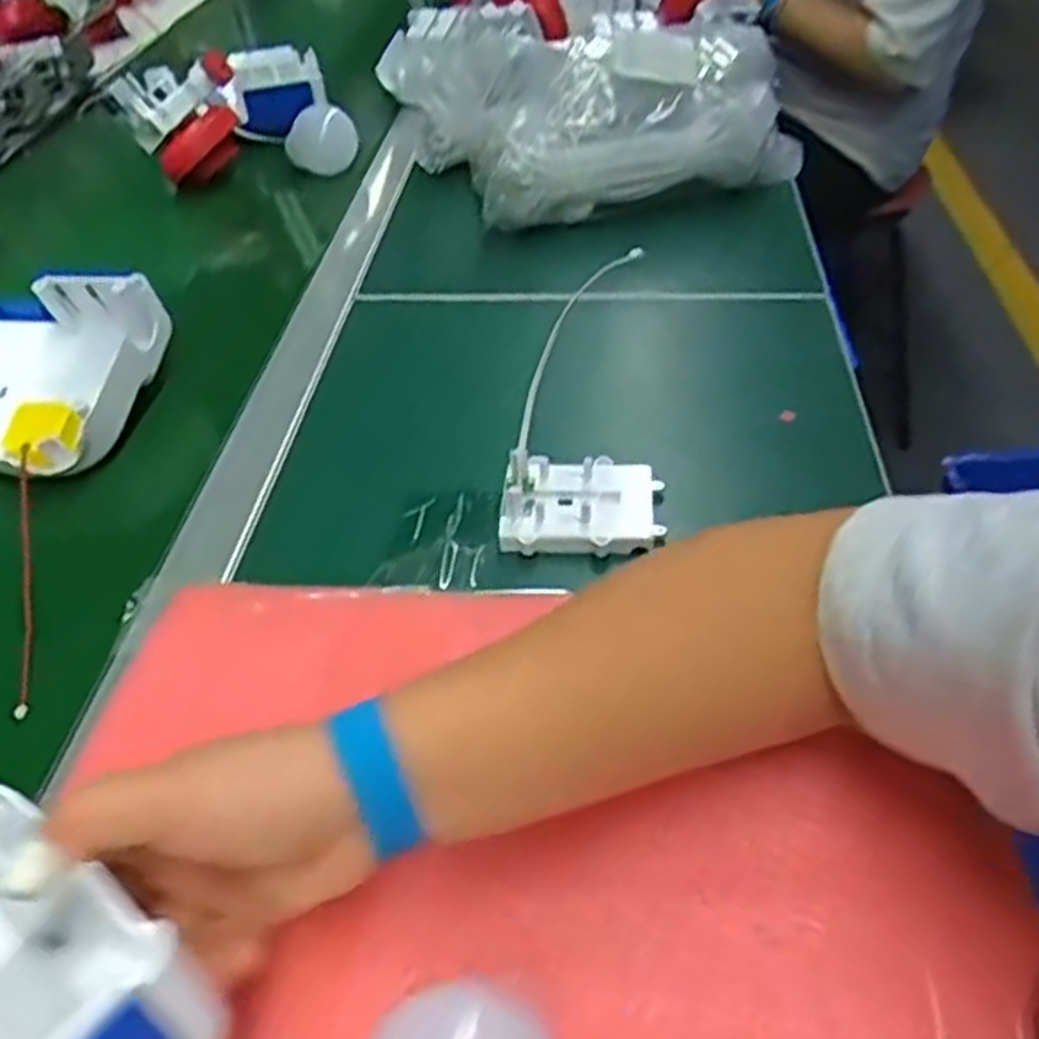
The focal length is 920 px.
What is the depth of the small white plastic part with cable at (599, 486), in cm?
48.4
